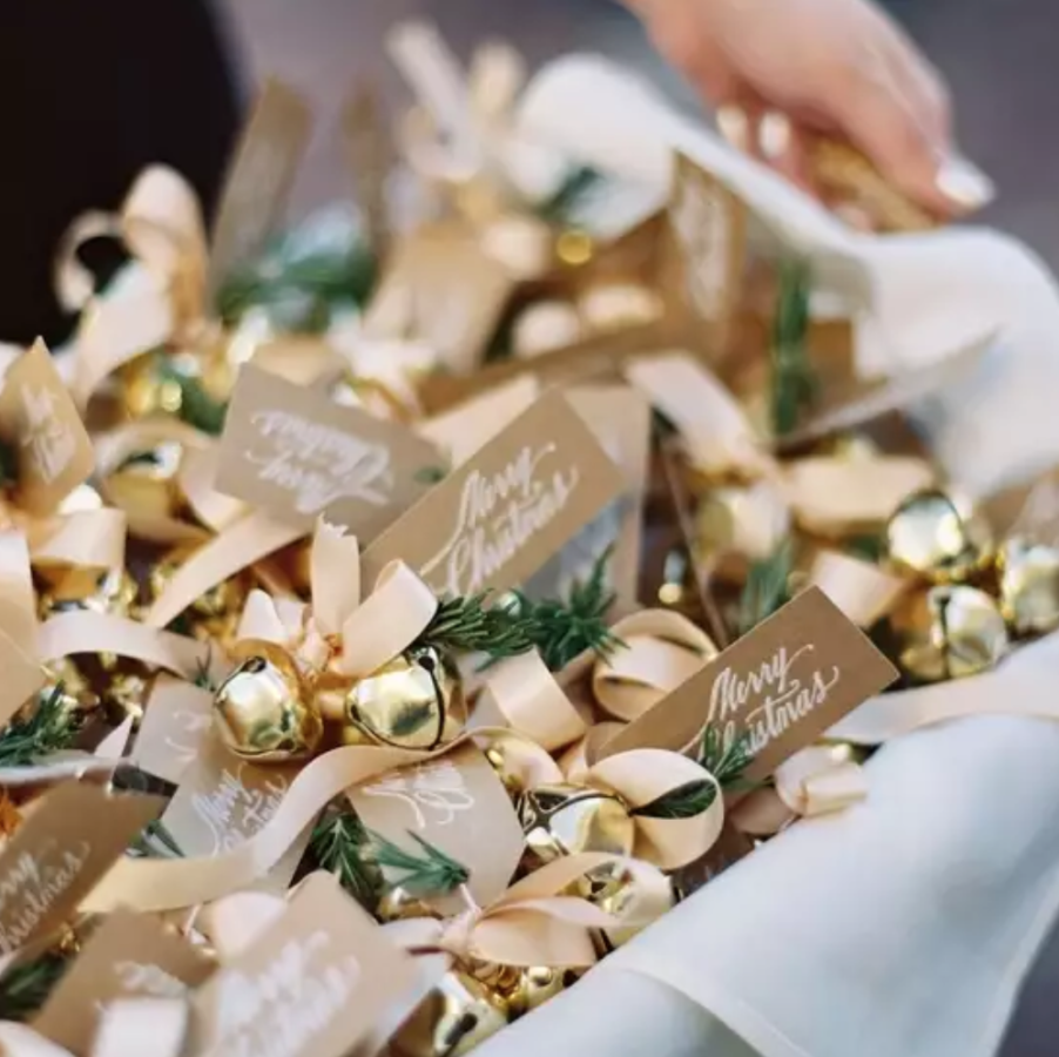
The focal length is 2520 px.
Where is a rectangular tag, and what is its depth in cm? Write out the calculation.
Location: (770, 686)
Opposite edges: (601, 754), (871, 644)
Apparent size = √((871 − 601)² + (754 − 644)²) = 292 px
True size ≈ 5.6 cm
Distance from the camera = focal length × true size ÷ apparent size = 2520 × 5.6 ÷ 292 = 48.3 cm
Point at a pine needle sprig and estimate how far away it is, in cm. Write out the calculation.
Location: (791, 349)
Opposite edges: (784, 436), (794, 260)
Apparent size = √((794 − 784)² + (436 − 260)²) = 176 px
True size ≈ 4.1 cm
Distance from the camera = focal length × true size ÷ apparent size = 2520 × 4.1 ÷ 176 = 58.7 cm
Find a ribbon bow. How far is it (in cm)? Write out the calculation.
Location: (538, 919)
Opposite edges: (402, 944), (667, 886)
Apparent size = √((667 − 402)² + (944 − 886)²) = 271 px
True size ≈ 4.9 cm
Distance from the camera = focal length × true size ÷ apparent size = 2520 × 4.9 ÷ 271 = 45.6 cm
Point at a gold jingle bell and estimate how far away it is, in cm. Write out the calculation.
Location: (267, 707)
Opposite edges: (244, 640), (284, 761)
Apparent size = √((284 − 244)² + (761 − 640)²) = 127 px
True size ≈ 2.4 cm
Distance from the camera = focal length × true size ÷ apparent size = 2520 × 2.4 ÷ 127 = 47.6 cm
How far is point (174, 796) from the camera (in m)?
0.48
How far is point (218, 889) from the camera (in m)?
0.46
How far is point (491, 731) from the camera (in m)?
0.49
